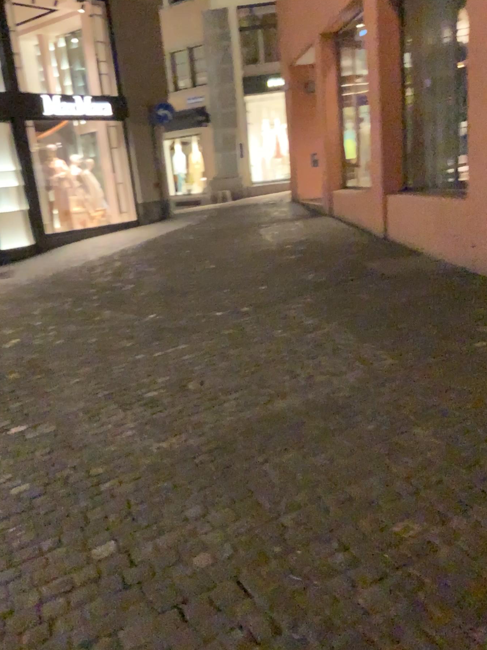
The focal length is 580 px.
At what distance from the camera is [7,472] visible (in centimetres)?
309

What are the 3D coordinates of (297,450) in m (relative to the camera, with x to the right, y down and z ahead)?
(0.26, 0.60, 2.76)

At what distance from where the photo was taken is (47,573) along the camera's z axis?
2.18 meters

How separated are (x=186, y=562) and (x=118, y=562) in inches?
10.7

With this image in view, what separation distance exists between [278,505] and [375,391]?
115 cm

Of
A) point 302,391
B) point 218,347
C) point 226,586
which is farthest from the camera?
point 218,347

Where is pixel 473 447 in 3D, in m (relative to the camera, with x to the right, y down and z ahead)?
(1.00, 0.53, 2.52)

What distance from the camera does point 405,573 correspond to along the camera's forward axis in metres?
1.87

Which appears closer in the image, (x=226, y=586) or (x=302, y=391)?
(x=226, y=586)

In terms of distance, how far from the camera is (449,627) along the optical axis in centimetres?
164

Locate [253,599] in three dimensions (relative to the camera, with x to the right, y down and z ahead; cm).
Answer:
(3, 89, 187)

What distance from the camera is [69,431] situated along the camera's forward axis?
3.48 m

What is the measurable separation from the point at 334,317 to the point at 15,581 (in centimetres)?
318

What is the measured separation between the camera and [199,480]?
2650mm

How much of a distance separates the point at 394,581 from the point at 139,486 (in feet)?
4.23

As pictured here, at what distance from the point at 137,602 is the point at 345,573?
706 millimetres

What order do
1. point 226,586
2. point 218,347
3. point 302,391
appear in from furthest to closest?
1. point 218,347
2. point 302,391
3. point 226,586

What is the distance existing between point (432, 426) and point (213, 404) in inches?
50.9

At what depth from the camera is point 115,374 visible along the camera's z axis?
171 inches

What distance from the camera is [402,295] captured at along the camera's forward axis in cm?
500

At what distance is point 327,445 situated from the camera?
276 centimetres

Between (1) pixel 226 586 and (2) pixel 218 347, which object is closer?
(1) pixel 226 586
